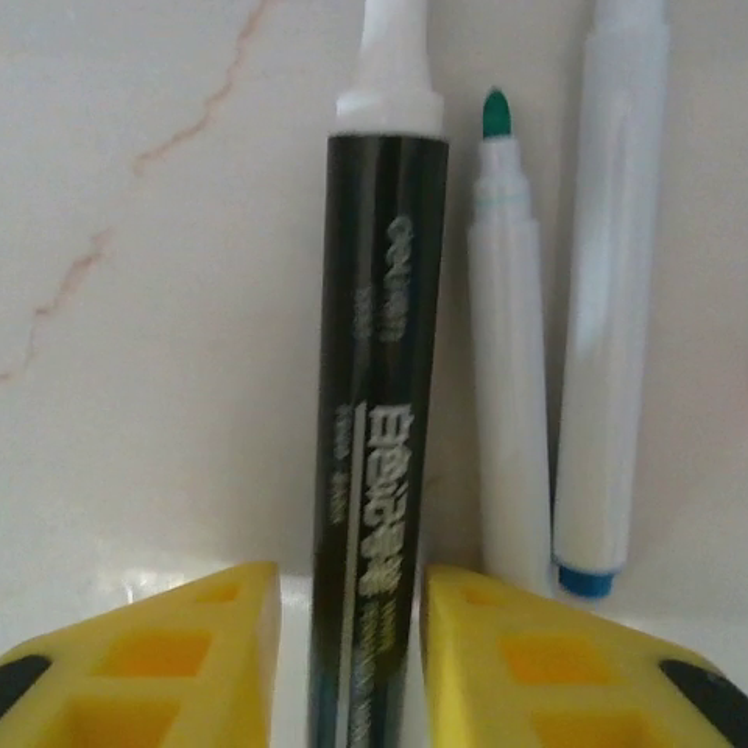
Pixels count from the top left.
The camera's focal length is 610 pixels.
Which way should a wrist camera swing, left or right, to re-center its view from the uncapped black pen @ 385,359 to the blue-ended white pen @ 611,281? right
After mirroring the image left-to-right, would the blue-ended white pen @ 611,281 sit to the left or right of the uncapped black pen @ 385,359? left
